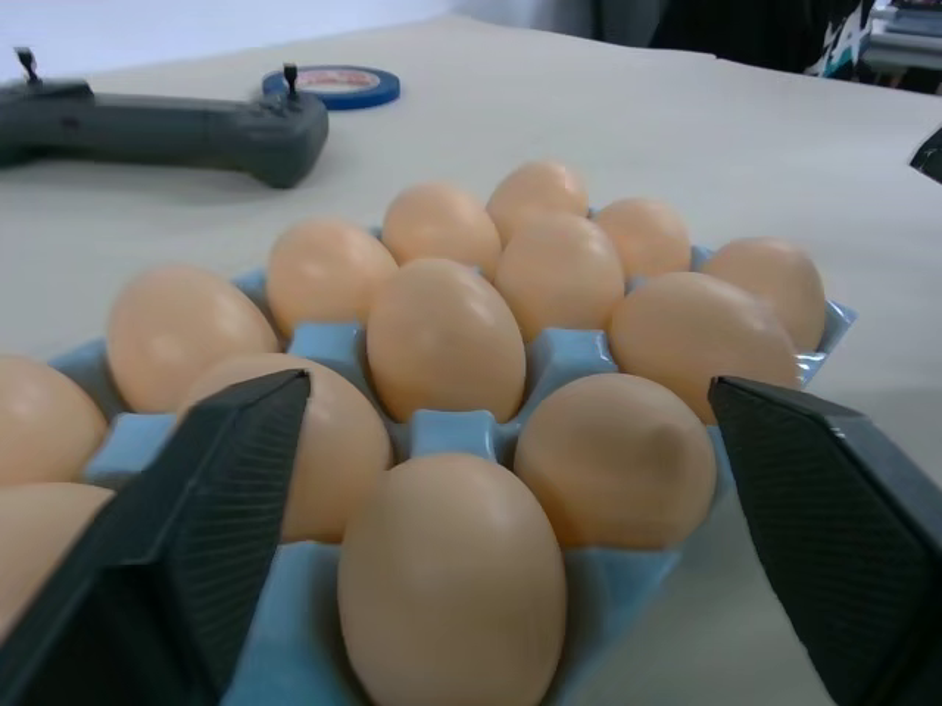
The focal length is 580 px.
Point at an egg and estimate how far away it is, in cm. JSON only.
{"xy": [452, 577], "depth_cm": 8.5}
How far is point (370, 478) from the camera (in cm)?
11.5
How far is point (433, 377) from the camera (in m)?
0.14
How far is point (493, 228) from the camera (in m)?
0.20
